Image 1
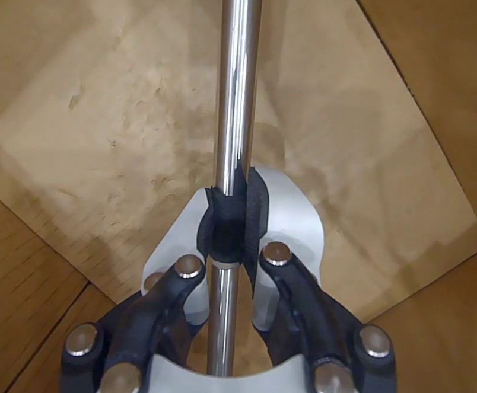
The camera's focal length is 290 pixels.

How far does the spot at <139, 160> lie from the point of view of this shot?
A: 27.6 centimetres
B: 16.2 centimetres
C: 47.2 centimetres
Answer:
B: 16.2 centimetres
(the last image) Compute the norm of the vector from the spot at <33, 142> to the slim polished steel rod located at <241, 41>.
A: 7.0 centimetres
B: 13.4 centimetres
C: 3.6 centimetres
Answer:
B: 13.4 centimetres
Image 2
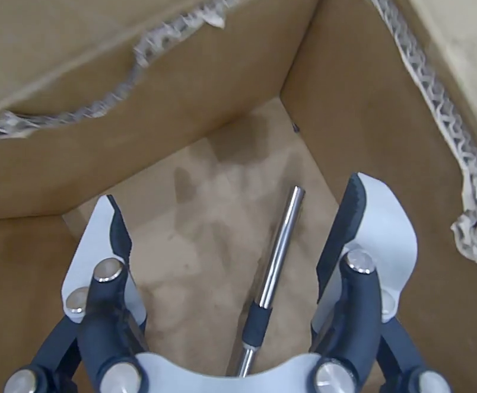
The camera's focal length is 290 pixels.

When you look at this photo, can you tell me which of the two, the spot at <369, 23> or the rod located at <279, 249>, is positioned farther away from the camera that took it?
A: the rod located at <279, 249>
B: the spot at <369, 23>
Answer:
A: the rod located at <279, 249>
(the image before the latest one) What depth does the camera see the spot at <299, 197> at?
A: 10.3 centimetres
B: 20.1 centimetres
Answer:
A: 10.3 centimetres
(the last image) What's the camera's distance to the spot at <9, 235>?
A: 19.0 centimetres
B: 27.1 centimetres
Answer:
A: 19.0 centimetres
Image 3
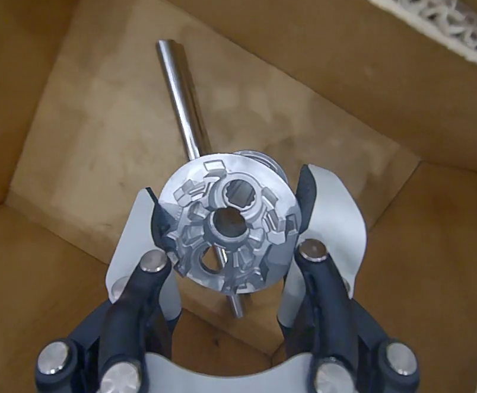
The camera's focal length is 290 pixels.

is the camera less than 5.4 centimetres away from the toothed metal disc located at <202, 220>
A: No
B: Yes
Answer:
A: No
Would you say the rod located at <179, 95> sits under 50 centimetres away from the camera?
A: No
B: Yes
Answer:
B: Yes
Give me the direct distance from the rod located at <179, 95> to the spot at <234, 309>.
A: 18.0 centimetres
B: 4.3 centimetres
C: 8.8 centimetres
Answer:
A: 18.0 centimetres
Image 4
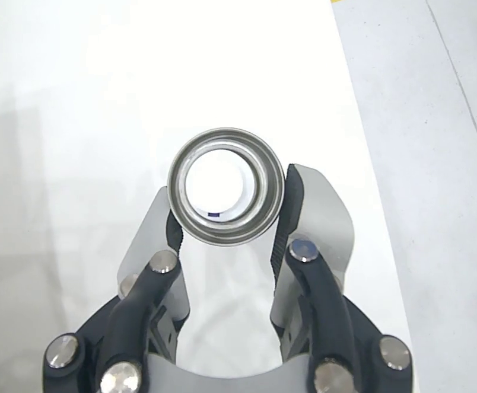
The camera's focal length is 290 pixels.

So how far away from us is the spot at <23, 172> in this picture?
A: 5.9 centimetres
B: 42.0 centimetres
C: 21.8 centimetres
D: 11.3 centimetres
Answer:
C: 21.8 centimetres
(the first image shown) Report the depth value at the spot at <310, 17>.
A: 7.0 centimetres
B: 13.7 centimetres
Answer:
B: 13.7 centimetres
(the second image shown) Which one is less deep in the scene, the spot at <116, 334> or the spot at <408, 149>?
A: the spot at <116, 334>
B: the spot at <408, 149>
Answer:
A: the spot at <116, 334>
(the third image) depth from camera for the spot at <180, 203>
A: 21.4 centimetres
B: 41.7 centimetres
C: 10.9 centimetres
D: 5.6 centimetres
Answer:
C: 10.9 centimetres
